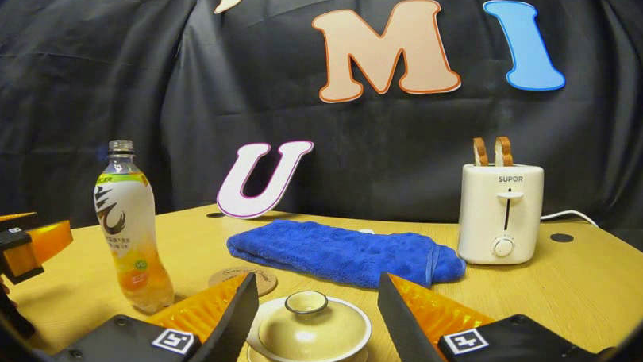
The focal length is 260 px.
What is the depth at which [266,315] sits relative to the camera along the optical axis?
0.155 meters

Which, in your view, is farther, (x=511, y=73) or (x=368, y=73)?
(x=368, y=73)

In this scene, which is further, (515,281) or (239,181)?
(239,181)

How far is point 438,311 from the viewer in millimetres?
95

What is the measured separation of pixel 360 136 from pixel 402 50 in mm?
291

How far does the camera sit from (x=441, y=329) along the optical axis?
80 mm

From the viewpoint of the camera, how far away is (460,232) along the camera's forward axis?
1.226ft

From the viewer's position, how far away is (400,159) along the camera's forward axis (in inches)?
25.18

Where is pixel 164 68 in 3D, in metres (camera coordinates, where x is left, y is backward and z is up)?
(0.714, -0.884, 0.562)

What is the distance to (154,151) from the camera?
0.910 metres

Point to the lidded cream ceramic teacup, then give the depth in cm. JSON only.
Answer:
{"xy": [308, 332], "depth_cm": 13.7}

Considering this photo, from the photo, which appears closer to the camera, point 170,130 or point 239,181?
point 239,181

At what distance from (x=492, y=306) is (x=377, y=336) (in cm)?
14.7

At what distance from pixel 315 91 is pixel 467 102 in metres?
0.435

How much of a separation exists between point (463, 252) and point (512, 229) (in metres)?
0.093

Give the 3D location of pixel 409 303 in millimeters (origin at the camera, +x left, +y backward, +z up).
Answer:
(-43, -107, -69)

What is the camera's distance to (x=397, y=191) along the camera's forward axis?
0.663 meters

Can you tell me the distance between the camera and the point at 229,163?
3.111ft
